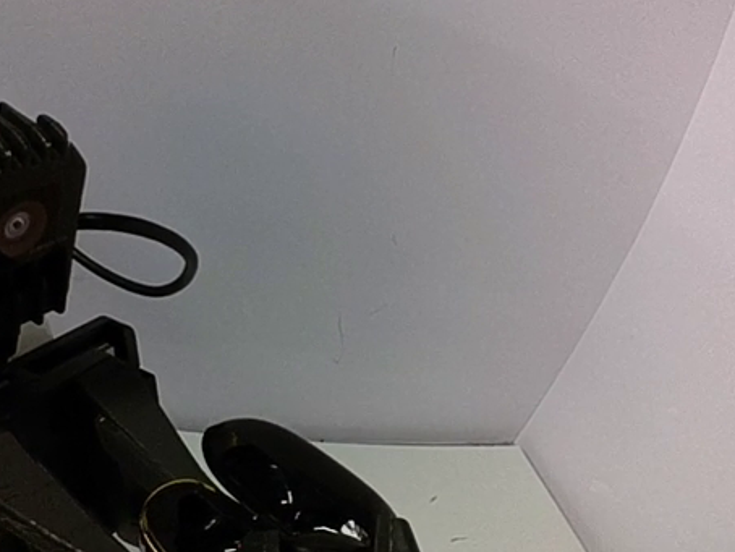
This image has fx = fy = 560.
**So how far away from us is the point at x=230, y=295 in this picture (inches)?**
I'd say 21.0 in.

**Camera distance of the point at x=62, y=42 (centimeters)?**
Close to 36.6 cm.

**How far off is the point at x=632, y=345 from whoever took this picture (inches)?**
Roughly 25.9 in.

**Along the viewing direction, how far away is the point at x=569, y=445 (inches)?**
Approximately 28.3 in.

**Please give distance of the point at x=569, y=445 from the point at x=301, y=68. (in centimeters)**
The distance is about 59.5 cm.

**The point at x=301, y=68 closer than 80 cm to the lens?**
yes

